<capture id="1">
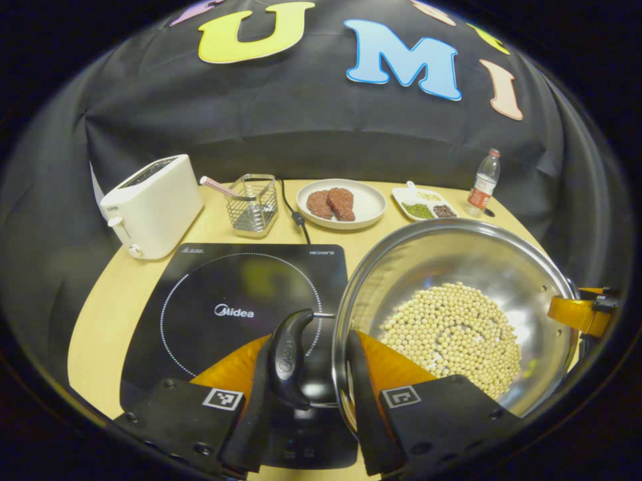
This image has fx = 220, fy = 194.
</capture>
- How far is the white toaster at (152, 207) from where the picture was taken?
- In camera coordinates, the white toaster at (152, 207) has a depth of 258 mm.
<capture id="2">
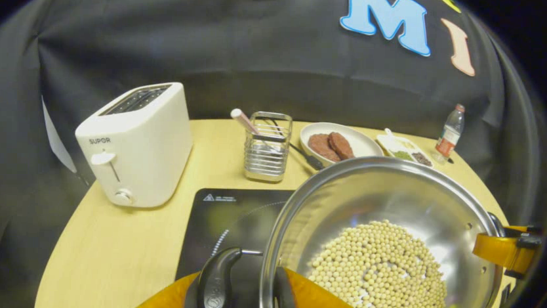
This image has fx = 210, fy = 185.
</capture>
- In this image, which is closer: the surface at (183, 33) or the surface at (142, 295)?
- Comparing how far the surface at (183, 33) and the surface at (142, 295) are from the camera, the nearer is the surface at (142, 295).
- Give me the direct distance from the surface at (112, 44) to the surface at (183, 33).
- As the crow flies, the surface at (112, 44) to the surface at (183, 33) is 197 mm.
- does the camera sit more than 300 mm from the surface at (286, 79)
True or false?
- True.
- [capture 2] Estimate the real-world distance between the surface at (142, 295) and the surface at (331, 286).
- The surface at (331, 286) lies at a distance from the surface at (142, 295) of about 219 mm.
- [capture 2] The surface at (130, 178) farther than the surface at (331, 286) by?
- Compared with the surface at (331, 286), the surface at (130, 178) is farther from the lens by 70 mm.
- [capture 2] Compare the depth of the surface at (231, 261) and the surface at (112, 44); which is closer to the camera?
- Of the surface at (231, 261) and the surface at (112, 44), nearest the camera position is the surface at (231, 261).
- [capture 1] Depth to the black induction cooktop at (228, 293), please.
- From the lens, the black induction cooktop at (228, 293) is about 232 mm away.
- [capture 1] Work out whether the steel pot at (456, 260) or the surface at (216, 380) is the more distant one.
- When the steel pot at (456, 260) and the surface at (216, 380) are compared by camera distance, the farther is the steel pot at (456, 260).
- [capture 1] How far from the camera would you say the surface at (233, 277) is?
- The surface at (233, 277) has a depth from the camera of 252 mm.
